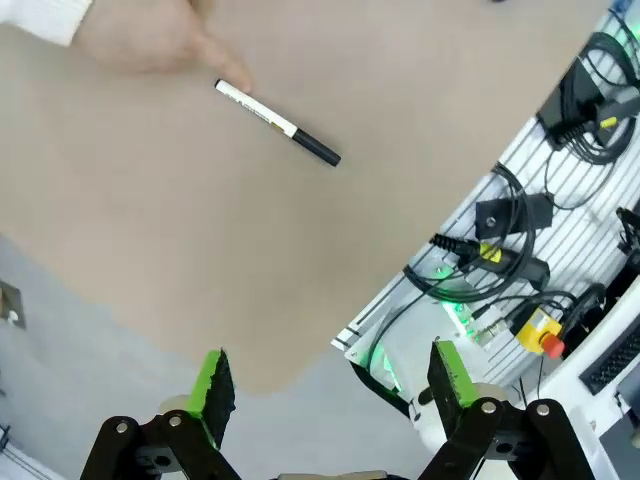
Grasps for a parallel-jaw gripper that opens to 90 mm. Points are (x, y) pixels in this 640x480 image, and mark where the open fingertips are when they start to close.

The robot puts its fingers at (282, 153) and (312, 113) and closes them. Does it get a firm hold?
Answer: Yes

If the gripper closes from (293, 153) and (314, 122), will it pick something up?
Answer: Yes

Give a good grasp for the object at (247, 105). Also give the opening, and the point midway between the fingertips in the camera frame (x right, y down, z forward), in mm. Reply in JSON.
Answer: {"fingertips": [[267, 134], [286, 106]], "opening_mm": 33, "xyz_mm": [-38, -115, 325]}

